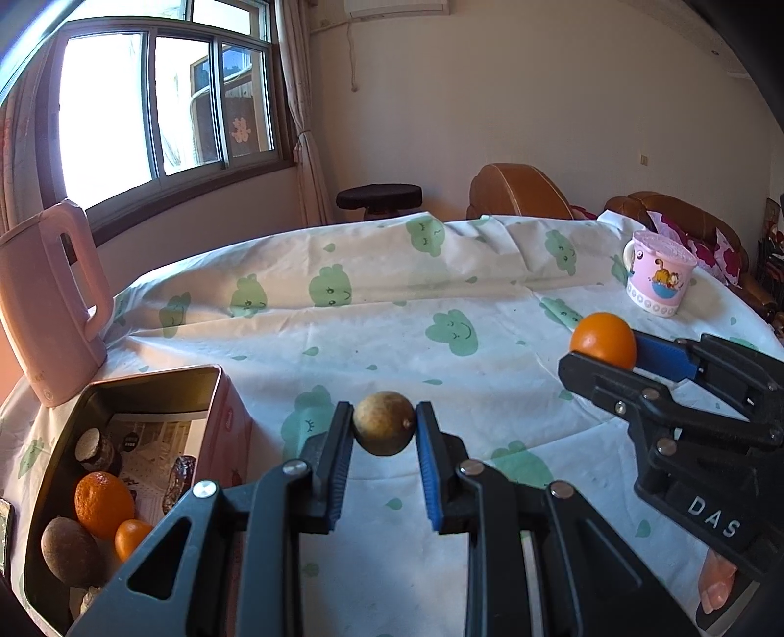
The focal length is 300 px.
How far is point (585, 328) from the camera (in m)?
0.113
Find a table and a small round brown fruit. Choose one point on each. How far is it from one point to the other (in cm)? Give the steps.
Table: pixel (392, 313), depth ≈ 28.5 cm
Small round brown fruit: pixel (385, 422), depth ≈ 10.2 cm
Difference across the image ≈ 5.2 cm
Depth difference = 28.5 − 10.2 = 18.3 cm
Total distance = √(difference across the image² + depth difference²) = √(5.2² + 18.3²) = 19.0 cm
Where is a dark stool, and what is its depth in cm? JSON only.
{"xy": [379, 198], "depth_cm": 178.2}
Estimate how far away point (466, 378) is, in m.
0.211
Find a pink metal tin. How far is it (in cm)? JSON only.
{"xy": [223, 392], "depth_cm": 15.5}
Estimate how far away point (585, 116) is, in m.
1.474
